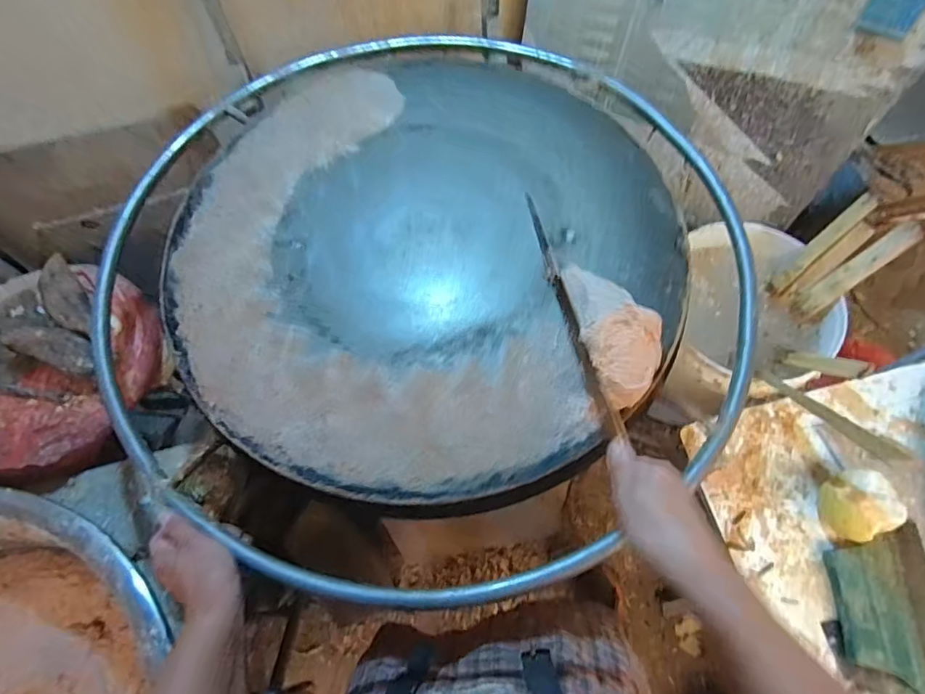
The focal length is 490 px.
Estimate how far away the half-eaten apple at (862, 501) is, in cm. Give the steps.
Edge pixels: (816, 506), (905, 506)
Actual size ≈ 11.3 cm
Size in pixels = 905 - 816 = 89 px
Depth = focal length * actual size / size in pixels = 490 * 11.3 / 89 = 62.2 cm
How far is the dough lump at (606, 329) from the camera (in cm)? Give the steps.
Edge pixels: (574, 264), (629, 408)
Actual size ≈ 16.4 cm
Size in pixels = sqrt((629 - 574)^2 + (408 - 264)^2) = 154 px
Depth = focal length * actual size / size in pixels = 490 * 16.4 / 154 = 52.2 cm
